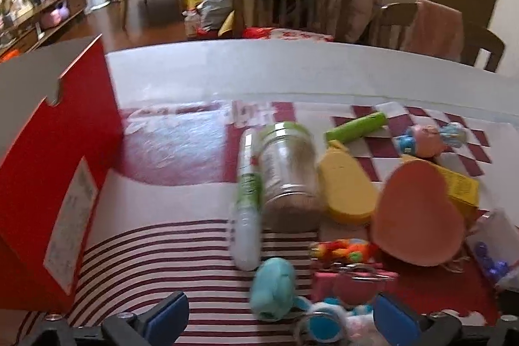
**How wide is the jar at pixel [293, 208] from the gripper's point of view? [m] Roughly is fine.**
0.04 metres.

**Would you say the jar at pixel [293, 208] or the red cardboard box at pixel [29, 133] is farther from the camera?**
The jar.

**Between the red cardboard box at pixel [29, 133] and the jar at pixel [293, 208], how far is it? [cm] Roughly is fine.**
17 centimetres.

